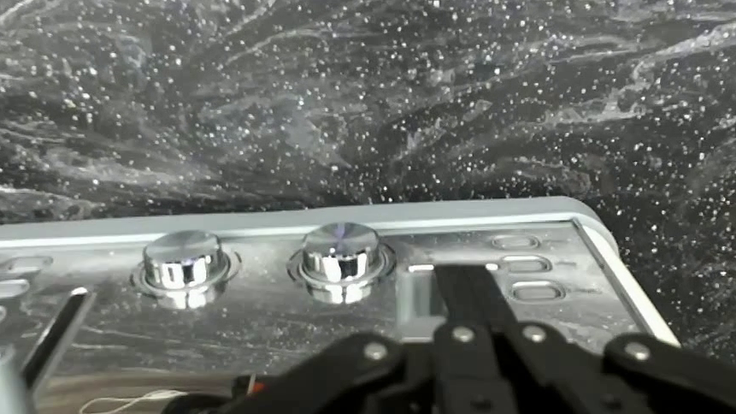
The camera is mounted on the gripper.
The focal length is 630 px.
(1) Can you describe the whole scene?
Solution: A shiny silver control panel with a pale rim sits against a dark, marbled surface covered in white specks. Round metallic knobs and oval button shapes are visible on the panel. Black gripper parts reach in from the bottom of the view.
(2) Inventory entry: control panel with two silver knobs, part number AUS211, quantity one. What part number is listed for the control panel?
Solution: AUS211
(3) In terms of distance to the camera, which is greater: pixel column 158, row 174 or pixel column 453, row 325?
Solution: pixel column 158, row 174
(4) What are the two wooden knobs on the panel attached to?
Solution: The two knobs are not wooden but shiny and silver-coloured, and they are mounted on the silver panel.
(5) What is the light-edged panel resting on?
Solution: The panel is on a dark, speckled surface with pale marble-like streaks.
